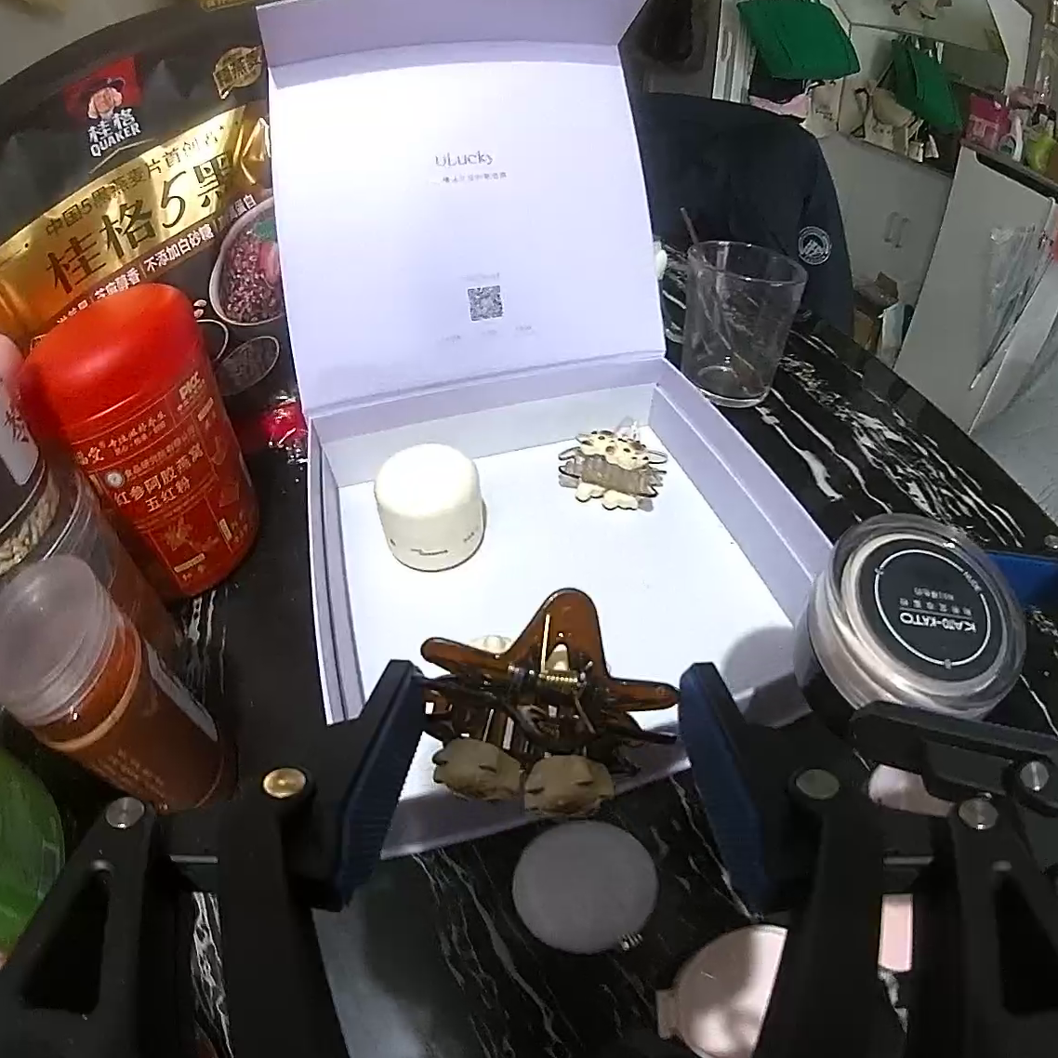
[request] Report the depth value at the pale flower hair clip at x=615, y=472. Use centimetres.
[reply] 31.3
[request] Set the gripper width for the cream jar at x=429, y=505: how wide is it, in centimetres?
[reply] 5.2
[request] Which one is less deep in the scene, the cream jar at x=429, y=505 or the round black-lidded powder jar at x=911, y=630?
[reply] round black-lidded powder jar
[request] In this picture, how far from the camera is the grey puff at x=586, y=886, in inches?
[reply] 6.3
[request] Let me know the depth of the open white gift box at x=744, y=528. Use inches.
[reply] 12.1
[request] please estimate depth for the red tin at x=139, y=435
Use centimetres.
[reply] 20.2
